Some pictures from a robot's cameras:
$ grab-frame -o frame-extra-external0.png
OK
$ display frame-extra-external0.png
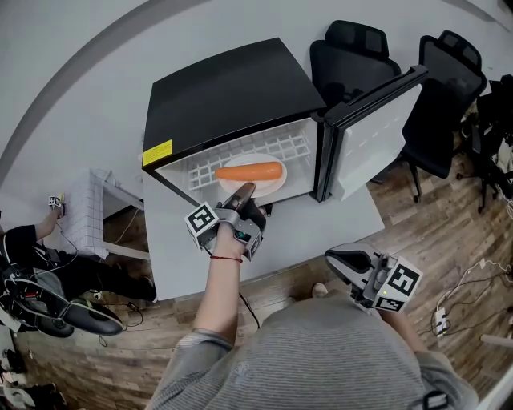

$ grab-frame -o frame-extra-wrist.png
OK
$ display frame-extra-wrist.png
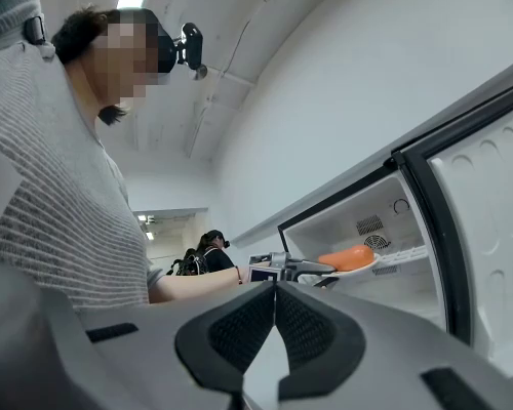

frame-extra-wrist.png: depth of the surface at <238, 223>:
2.15 metres.
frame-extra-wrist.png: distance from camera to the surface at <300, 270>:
0.29 metres.
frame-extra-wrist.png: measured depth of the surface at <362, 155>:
0.80 metres.
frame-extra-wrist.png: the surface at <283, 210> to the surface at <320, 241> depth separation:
0.86 metres.
